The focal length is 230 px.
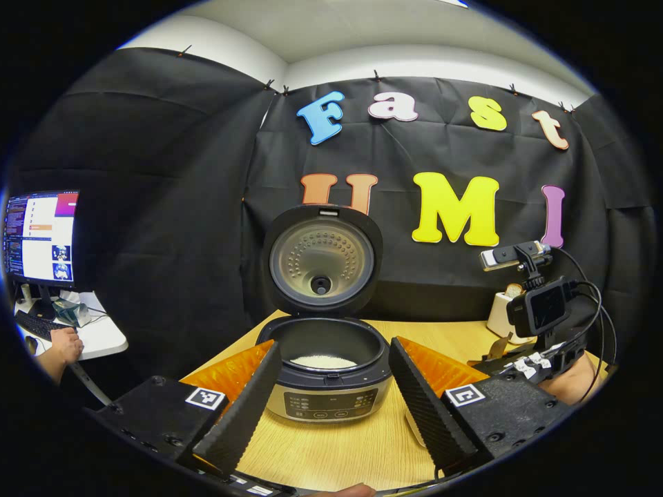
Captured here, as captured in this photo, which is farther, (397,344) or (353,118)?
(353,118)

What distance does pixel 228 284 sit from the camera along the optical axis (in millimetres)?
878

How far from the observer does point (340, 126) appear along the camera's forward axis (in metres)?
0.839

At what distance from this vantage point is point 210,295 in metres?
0.808

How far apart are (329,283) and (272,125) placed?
98.1 cm

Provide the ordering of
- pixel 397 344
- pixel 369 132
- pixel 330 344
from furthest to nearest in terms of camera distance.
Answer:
pixel 369 132 → pixel 330 344 → pixel 397 344

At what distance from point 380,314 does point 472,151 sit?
791 mm

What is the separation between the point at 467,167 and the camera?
25.33 inches

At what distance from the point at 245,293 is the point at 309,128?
2.996ft

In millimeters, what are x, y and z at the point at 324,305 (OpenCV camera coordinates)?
(-14, 123, 407)

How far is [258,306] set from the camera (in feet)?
3.006

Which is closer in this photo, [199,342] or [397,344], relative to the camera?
[397,344]

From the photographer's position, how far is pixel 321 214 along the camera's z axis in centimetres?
34.7

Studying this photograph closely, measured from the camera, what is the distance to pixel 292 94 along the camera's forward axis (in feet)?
2.996

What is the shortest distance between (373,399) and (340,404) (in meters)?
0.044

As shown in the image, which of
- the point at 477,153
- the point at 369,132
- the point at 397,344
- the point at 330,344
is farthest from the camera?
the point at 369,132

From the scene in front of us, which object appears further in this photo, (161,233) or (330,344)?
(161,233)

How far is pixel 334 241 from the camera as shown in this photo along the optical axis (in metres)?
0.385

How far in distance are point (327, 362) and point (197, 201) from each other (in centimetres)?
79.8

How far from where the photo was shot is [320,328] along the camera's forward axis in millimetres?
391

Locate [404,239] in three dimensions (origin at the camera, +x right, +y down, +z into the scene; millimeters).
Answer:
(253, -35, 737)

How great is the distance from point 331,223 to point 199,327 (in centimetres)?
80.9

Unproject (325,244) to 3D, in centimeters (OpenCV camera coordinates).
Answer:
(-1.0, -0.9, 38.7)
